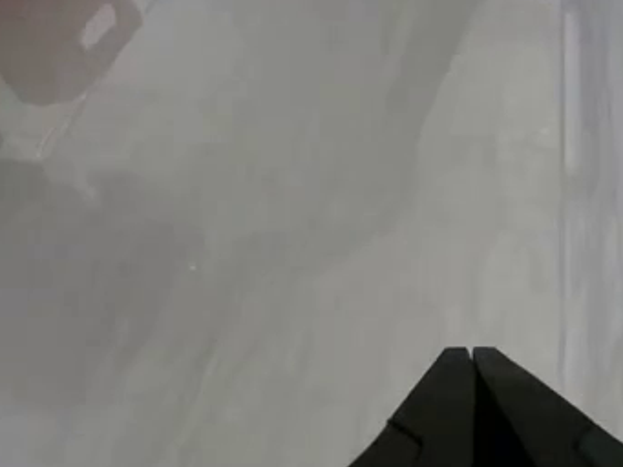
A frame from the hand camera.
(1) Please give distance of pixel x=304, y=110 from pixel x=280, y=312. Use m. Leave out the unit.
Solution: 0.091
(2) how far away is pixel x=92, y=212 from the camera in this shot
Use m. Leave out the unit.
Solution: 0.216
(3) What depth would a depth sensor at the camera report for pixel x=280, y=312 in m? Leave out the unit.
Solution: 0.184
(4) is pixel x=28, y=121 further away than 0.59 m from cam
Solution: No.
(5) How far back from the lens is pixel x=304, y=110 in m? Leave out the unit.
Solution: 0.239
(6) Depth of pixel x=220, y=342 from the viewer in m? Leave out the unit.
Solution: 0.180
